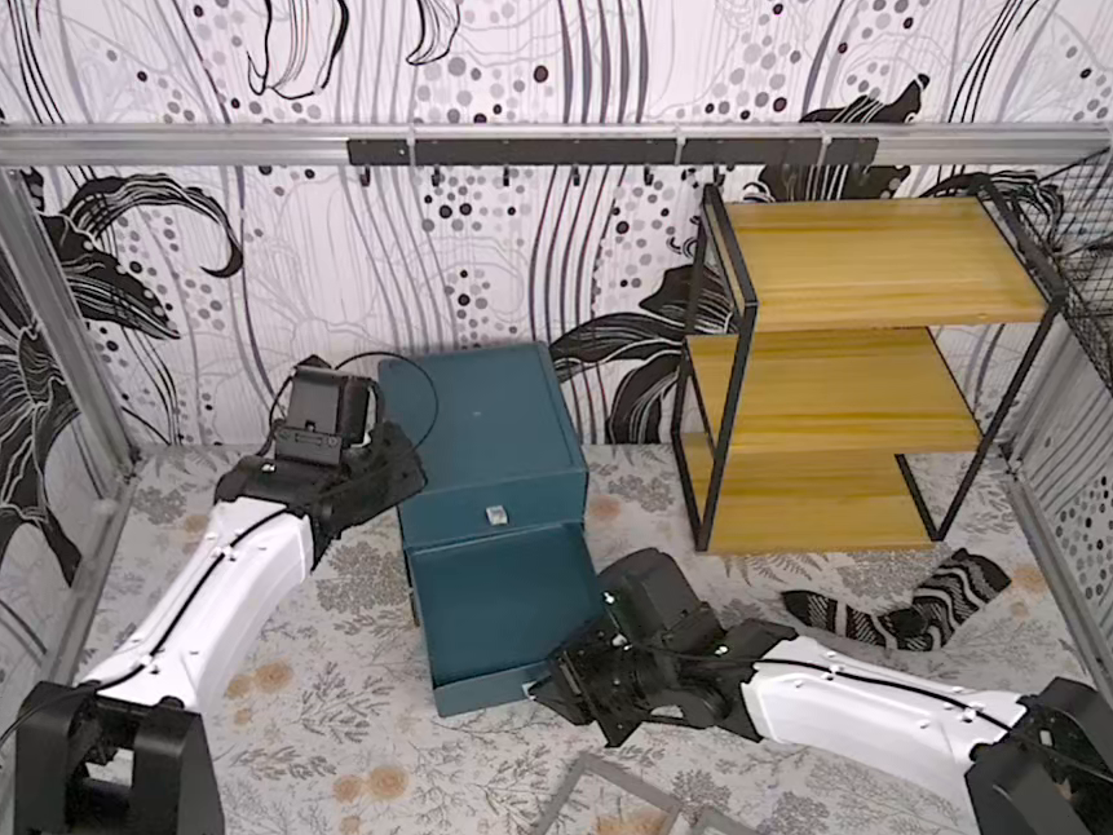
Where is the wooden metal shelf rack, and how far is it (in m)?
(851, 370), 1.081 m
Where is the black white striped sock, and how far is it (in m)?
(967, 578), 1.075 m
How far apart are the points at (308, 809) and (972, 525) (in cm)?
84.2
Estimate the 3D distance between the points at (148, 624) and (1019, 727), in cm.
48.7
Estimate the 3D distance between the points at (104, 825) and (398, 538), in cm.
46.7
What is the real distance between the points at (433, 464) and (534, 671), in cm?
22.1
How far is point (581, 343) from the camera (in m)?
1.15
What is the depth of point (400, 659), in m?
1.04
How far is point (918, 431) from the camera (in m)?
1.01
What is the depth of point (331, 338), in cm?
114.5
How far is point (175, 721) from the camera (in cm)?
49.1
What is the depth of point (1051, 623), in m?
1.06
